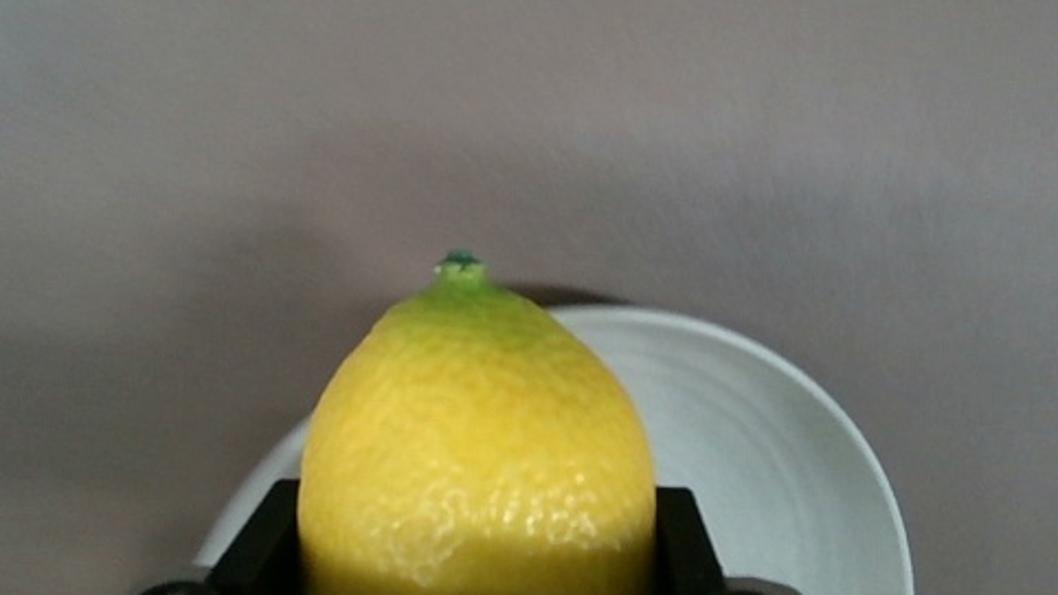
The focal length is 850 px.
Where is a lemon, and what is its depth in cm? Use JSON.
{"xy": [477, 481], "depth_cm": 12.6}
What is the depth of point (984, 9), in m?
0.25
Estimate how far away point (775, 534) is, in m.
0.24
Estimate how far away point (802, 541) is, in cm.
24.2
